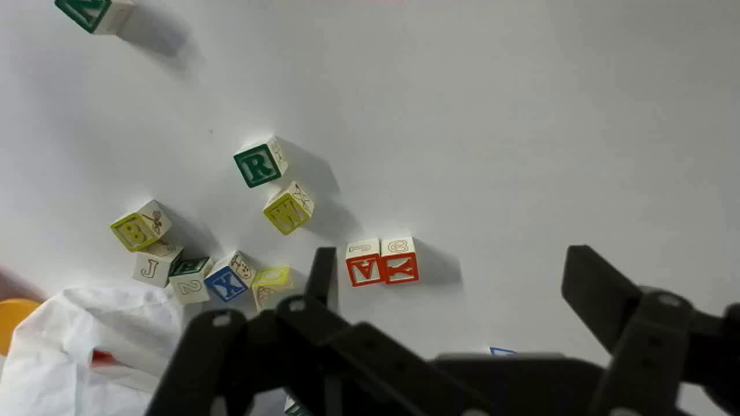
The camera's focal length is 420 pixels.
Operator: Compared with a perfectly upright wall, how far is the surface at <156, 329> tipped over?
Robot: 71 degrees
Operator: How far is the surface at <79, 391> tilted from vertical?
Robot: 31 degrees
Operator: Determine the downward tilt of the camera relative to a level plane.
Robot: 66 degrees
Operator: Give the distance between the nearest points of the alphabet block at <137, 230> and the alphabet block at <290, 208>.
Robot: 94 millimeters
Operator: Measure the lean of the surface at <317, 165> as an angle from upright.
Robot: 90 degrees
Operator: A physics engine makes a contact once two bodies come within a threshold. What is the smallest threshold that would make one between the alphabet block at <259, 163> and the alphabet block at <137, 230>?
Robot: 92 millimeters
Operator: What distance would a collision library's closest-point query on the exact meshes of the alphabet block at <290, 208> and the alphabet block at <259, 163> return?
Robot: 13 millimeters
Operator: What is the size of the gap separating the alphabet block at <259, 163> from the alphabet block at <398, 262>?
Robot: 111 millimeters
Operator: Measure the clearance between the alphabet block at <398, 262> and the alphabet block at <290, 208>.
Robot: 71 millimeters
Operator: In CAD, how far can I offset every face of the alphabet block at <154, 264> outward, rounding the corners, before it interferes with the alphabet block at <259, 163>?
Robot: 101 millimeters
